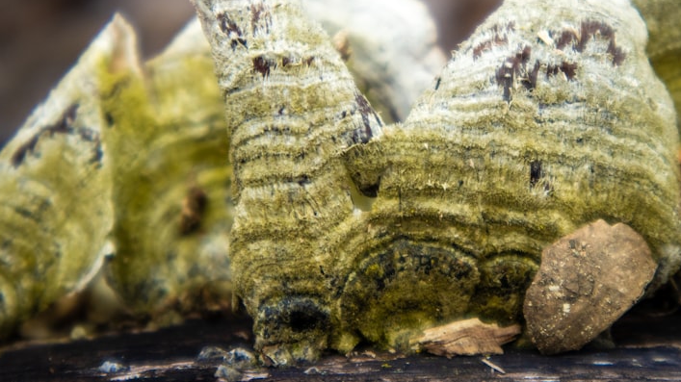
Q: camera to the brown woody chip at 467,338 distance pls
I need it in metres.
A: About 0.106 m
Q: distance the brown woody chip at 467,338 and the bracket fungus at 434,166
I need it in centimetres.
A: About 1.6 cm
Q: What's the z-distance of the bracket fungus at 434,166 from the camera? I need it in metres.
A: About 0.104 m
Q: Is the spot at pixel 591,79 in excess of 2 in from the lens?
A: Yep
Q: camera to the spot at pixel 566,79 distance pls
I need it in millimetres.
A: About 105 mm
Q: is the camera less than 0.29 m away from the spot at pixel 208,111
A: Yep
